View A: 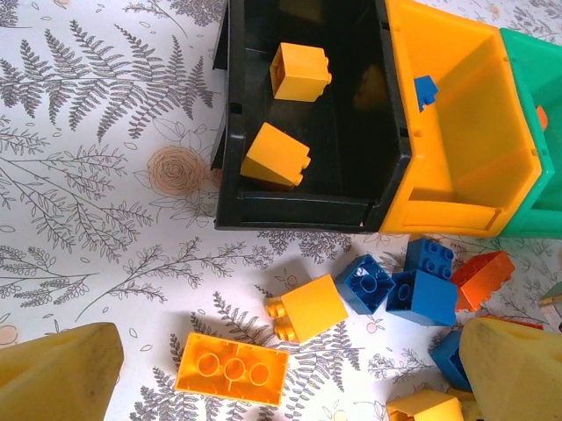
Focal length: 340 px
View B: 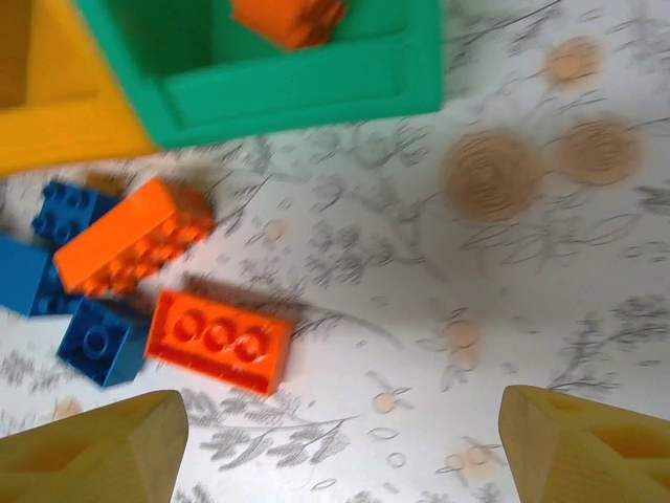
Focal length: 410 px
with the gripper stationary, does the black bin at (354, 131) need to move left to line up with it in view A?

yes

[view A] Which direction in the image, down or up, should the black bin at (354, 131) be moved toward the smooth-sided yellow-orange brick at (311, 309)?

down

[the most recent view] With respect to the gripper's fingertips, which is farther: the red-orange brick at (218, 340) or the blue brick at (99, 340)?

the blue brick

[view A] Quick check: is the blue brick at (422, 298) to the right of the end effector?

yes

